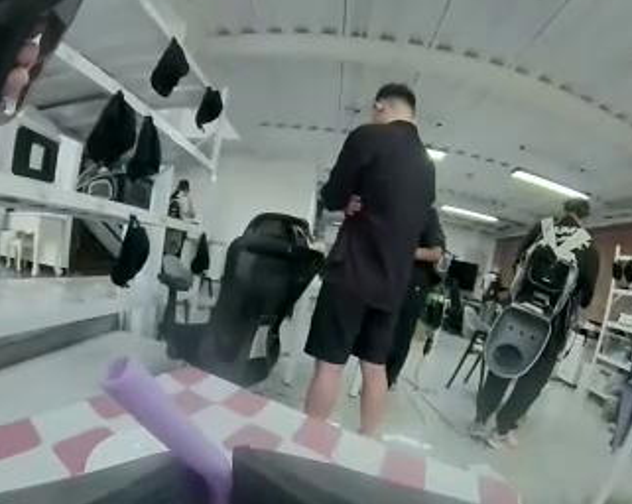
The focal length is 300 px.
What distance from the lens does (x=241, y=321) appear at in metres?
1.191

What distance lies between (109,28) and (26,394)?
1701 millimetres

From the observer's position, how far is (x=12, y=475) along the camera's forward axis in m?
0.146

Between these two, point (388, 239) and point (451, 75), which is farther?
point (451, 75)

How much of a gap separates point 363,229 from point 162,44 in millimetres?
1273

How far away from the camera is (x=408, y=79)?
9.678 ft

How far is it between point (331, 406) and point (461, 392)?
6.959 feet

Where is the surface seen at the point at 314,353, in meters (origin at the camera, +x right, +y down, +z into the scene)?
(0.003, 0.417, 1.201)

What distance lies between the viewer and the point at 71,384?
0.971m

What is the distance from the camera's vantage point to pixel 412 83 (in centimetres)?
301.5

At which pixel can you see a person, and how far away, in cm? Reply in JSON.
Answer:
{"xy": [371, 270], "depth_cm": 116.8}

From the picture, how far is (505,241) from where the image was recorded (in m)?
6.007

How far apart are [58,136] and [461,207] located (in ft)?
20.851

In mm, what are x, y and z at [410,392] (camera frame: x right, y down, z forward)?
(880, 1200, 2490)

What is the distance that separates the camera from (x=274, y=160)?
5161mm

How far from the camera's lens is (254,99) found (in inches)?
142.32

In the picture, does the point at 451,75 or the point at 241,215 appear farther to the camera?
the point at 241,215

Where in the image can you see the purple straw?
(172, 424)

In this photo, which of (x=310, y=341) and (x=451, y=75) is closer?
(x=310, y=341)
